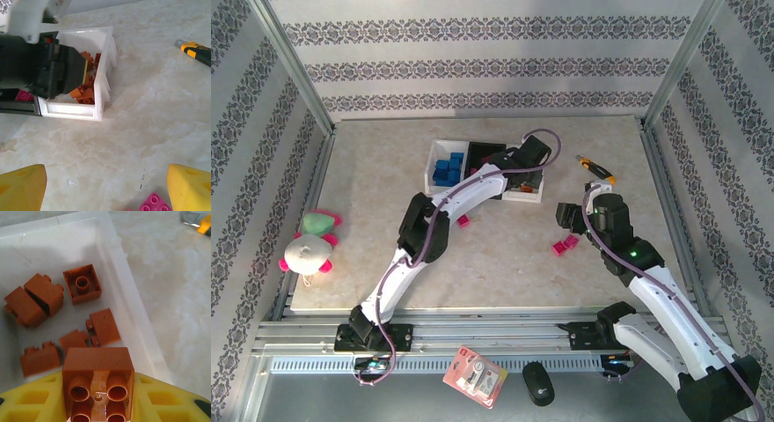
Question: Tell me the distance between the orange-brown lego seen at (97, 376) and pixel (141, 399). (Unit: inches)
Answer: Roughly 0.8 inches.

Question: Tell me the distance between pixel (128, 297) and pixel (174, 332). (Unit: inches)
Answer: Roughly 4.1 inches.

Question: Tell me the distance between pixel (46, 370) and pixel (19, 397). (Unit: inches)
Answer: Roughly 3.3 inches.

Question: Tell me the distance between pixel (181, 349) and pixel (153, 392). (Unit: inches)
Answer: Roughly 5.4 inches.

Question: Say which is more distant from the camera: the orange-brown lego seen at (97, 376) or pixel (46, 370).
Answer: Pixel (46, 370) is deeper.

Question: I want the one farther from the camera, pixel (128, 297) or pixel (181, 349).
Answer: Pixel (181, 349) is more distant.

